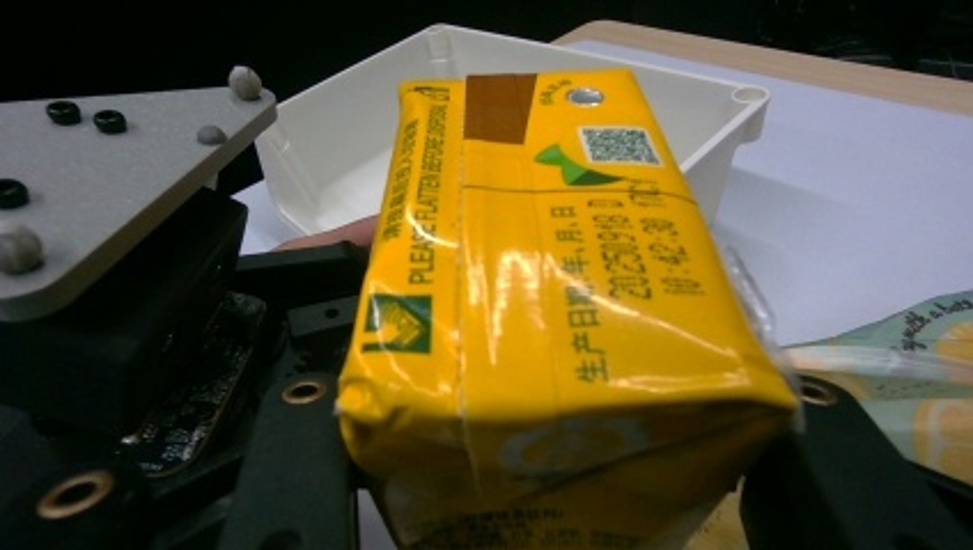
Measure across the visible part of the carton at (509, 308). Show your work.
True size ≈ 4.8 cm
Edges: (359, 308), (740, 308)
Size in pixels = 740 - 359 = 381 px
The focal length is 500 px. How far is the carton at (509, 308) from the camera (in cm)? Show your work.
Depth = focal length × true size / size in pixels = 500 × 4.8 / 381 = 6.3 cm
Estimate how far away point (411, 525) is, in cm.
7.2
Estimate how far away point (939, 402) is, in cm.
14.1
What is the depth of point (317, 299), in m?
0.137
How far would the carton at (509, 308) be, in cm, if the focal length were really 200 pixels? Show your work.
Depth = focal length × true size / size in pixels = 200 × 4.8 / 381 = 2.5 cm
